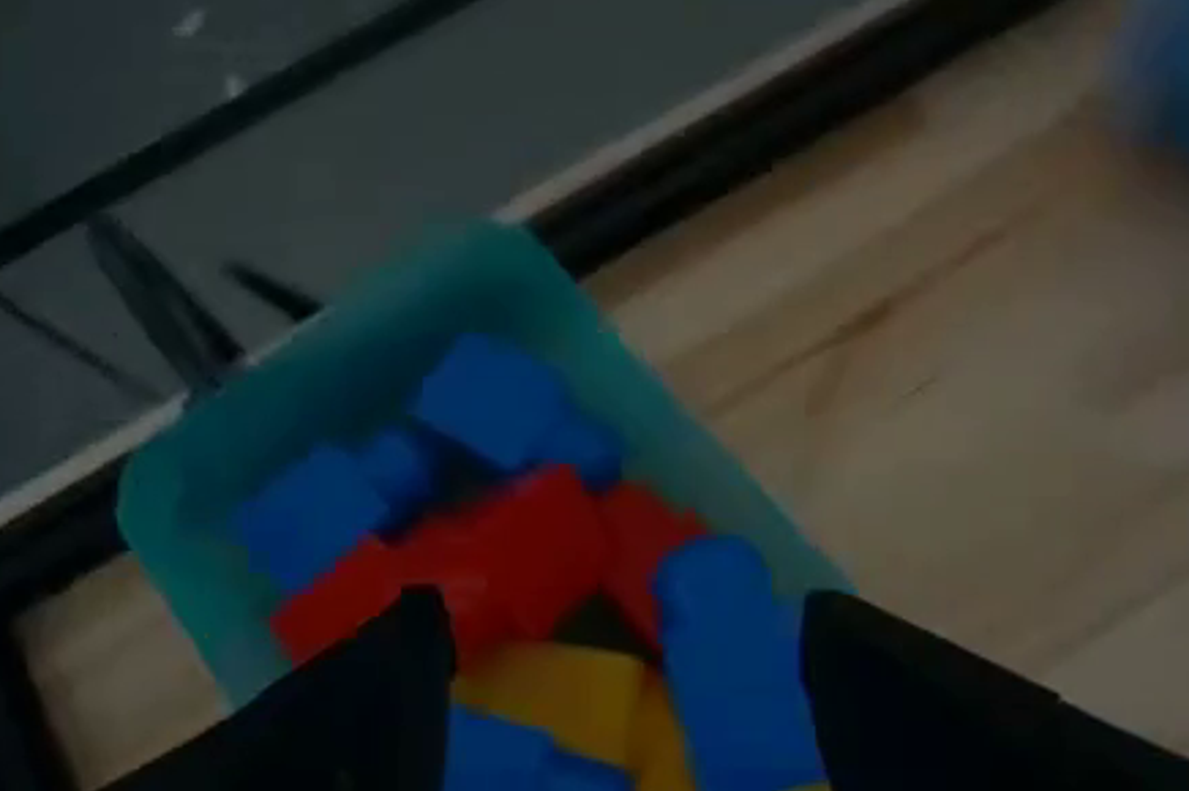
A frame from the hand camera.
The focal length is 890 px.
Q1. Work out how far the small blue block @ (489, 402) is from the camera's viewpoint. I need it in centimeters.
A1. About 25.1 centimeters.

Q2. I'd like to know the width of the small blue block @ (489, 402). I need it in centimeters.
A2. Maybe 3.7 centimeters.

